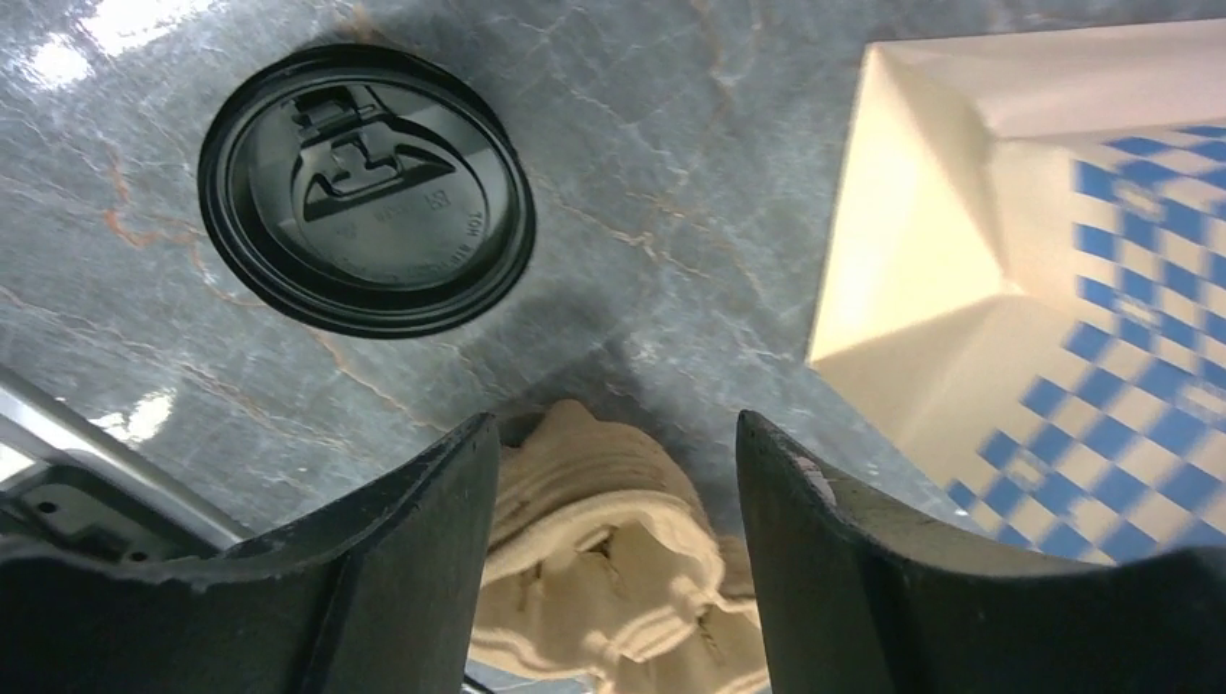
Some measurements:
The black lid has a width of 9 centimeters.
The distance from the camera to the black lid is 19 centimeters.
